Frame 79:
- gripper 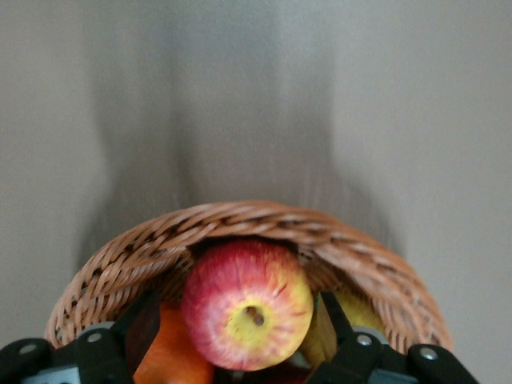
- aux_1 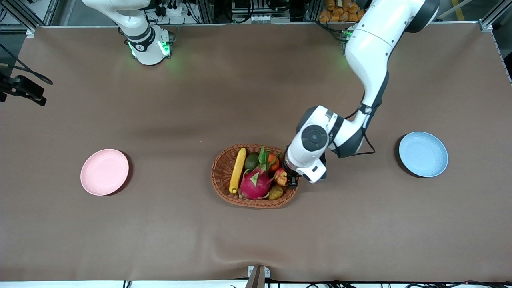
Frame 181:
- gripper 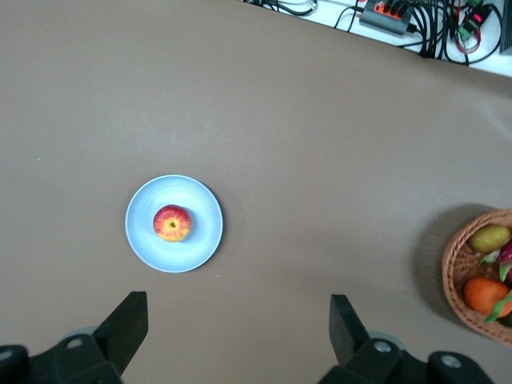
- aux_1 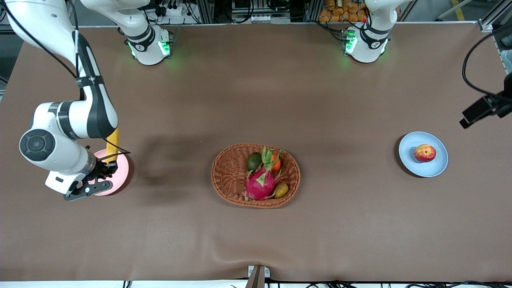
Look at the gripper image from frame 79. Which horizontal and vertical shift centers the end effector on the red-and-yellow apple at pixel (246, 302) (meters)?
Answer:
Right: 0.005 meters, up: 0.010 meters.
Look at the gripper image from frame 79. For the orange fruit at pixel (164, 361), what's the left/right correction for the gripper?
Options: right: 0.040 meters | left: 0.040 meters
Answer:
left: 0.040 meters
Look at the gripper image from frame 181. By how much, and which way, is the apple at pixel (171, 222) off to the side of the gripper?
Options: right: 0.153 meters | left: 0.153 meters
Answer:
left: 0.153 meters
